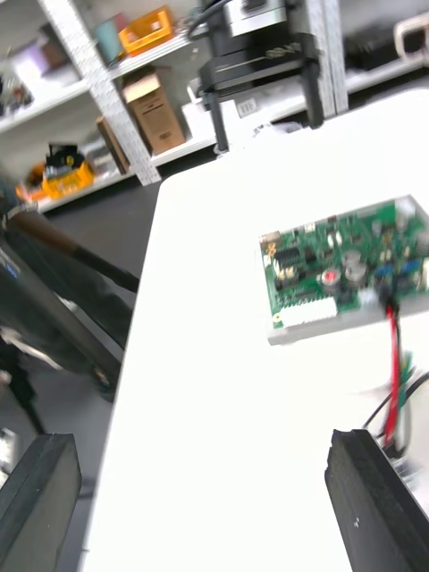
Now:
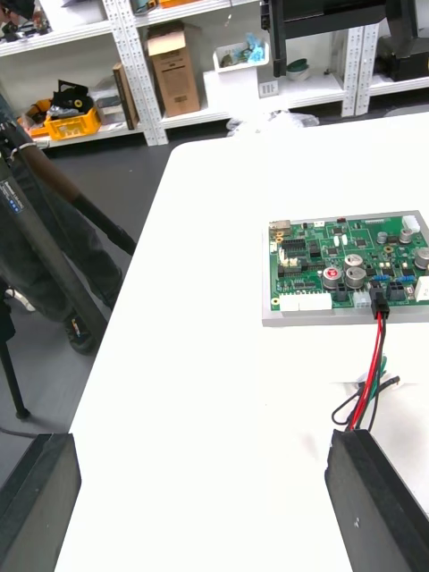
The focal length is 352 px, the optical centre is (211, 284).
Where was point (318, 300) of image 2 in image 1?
[322, 307]
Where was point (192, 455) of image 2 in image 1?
[226, 496]
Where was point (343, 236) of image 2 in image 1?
[337, 235]
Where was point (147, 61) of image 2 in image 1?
[127, 107]
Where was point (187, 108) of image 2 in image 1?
[173, 143]
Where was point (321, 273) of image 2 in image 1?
[320, 277]
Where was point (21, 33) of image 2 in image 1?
[7, 111]
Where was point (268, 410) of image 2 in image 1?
[298, 433]
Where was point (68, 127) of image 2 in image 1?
[64, 184]
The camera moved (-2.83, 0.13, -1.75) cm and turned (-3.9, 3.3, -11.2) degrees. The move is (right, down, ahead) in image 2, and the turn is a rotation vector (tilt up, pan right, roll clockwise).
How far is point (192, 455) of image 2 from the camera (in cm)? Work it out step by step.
In image 1: (226, 496)
Lens distortion: small
Without the rotation = (226, 496) rotated by (3.9, -3.3, 11.2) degrees = (168, 462)
Disparity in x = 168 - 192 = -24 px
Pixels from centre = 168 - 211 = -43 px
Depth = (focal length · move right - pixels from centre · move ahead) / disparity = (352 · (-2.83) - (-43) · (-1.75)) / (-24) = (-996.16 - 75.25) / (-24) = -1071.41 / (-24) = 44.6 cm
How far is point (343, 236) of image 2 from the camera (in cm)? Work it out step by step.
In image 1: (337, 235)
Lens distortion: small
Without the rotation = (337, 235) rotated by (3.9, -3.3, 11.2) degrees = (325, 235)
Disparity in x = 325 - 343 = -18 px
Pixels from centre = 325 - 211 = 114 px
Depth = (focal length · move right - pixels from centre · move ahead) / disparity = (352 · (-2.83) - 114 · (-1.75)) / (-18) = (-996.16 - (-199.5)) / (-18) = -796.66 / (-18) = 44.3 cm
